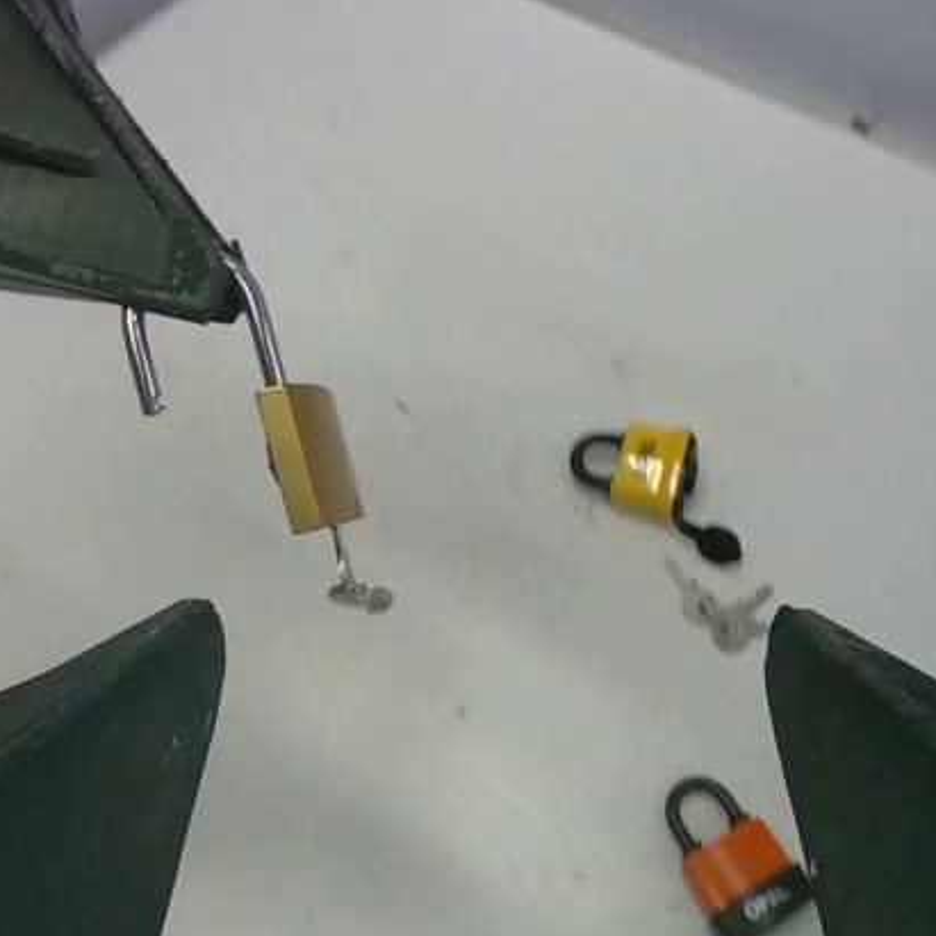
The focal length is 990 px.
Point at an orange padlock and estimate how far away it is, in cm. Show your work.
Position in the image: (750, 882)
Edges: (679, 781), (775, 925)
Size in pixels = sqrt((775 - 679)**2 + (925 - 781)**2) = 173 px
Physical size ~ 7.3 cm
Distance from the camera = focal length * physical size / size in pixels = 990 * 7.3 / 173 = 41.8 cm
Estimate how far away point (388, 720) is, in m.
0.483
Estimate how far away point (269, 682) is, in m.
0.495
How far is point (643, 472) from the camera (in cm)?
51.5
